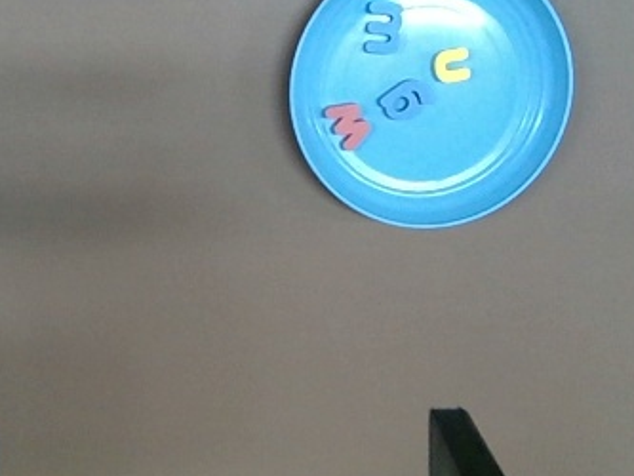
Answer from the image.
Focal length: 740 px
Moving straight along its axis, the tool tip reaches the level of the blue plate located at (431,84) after 0.37 meters.
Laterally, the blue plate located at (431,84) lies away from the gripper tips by 0.14 meters right.
